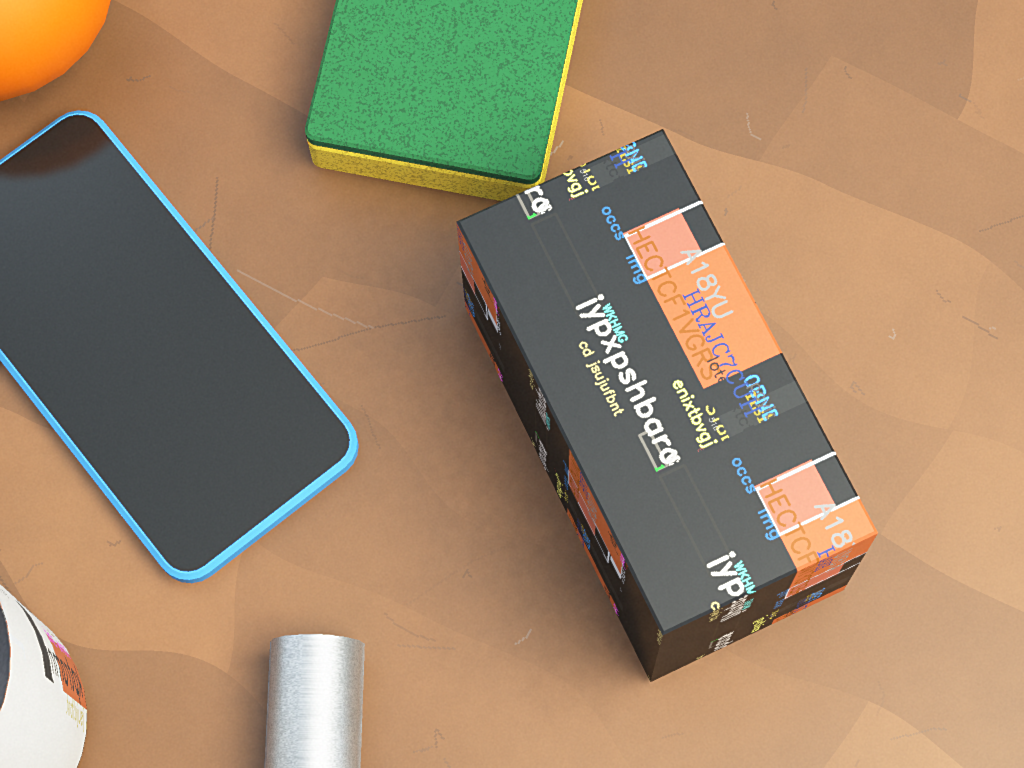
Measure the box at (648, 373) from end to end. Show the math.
Physical span: about 14.1 cm
Edges: (552, 178), (771, 623)
Span in the image = sqrt((771 - 552)^2 + (623 - 178)^2) = 496 px
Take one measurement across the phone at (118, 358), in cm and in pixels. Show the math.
Physical span: about 6.9 cm
Edges: (44, 416), (227, 273)
Span in the image = sqrt((227 - 44)^2 + (416 - 273)^2) = 232 px
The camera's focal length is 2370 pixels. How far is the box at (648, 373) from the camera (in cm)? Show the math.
Distance from the camera = focal length * physical span / span in the image = 2370 * 14.1 / 496 = 67.4 cm
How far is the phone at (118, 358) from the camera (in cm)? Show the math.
Distance from the camera = focal length * physical span / span in the image = 2370 * 6.9 / 232 = 70.5 cm
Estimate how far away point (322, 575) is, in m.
0.69
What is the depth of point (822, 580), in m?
0.65
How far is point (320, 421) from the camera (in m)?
0.70
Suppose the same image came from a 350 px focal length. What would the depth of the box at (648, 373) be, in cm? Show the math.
Distance from the camera = focal length * physical span / span in the image = 350 * 14.1 / 496 = 9.9 cm
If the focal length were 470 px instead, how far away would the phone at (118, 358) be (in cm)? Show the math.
Distance from the camera = focal length * physical span / span in the image = 470 * 6.9 / 232 = 14.0 cm
